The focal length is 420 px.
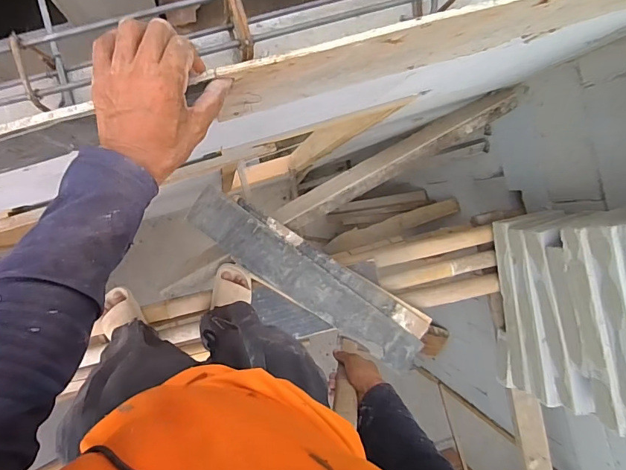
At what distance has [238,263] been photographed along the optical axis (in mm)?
1343

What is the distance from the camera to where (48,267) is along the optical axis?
0.295 metres

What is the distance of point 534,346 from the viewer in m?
1.463

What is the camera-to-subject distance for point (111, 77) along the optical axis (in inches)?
13.52

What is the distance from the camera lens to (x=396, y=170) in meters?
1.419

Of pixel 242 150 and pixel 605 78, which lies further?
pixel 605 78

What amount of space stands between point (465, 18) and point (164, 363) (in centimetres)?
57.5

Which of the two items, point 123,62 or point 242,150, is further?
point 242,150

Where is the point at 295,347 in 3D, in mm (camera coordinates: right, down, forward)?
(-30, 178, 656)

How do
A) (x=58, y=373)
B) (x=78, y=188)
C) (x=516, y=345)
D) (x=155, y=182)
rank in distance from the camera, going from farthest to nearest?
(x=516, y=345), (x=155, y=182), (x=78, y=188), (x=58, y=373)

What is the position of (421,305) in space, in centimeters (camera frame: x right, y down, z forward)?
(37.8, 25.4, 155.0)

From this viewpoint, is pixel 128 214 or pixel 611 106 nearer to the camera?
pixel 128 214

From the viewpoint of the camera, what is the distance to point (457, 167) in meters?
2.072

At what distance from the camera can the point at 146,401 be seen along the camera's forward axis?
1.289ft

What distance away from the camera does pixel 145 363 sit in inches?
23.53

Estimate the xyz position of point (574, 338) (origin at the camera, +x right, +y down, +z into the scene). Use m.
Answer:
(0.744, 0.304, 1.299)

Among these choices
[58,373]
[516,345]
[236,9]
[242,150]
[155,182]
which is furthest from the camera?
[516,345]

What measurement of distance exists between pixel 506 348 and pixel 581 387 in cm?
28.5

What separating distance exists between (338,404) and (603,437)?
58.14 inches

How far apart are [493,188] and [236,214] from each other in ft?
3.721

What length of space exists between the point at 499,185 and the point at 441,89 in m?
0.851

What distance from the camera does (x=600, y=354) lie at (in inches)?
47.99

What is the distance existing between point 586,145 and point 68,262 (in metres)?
1.495
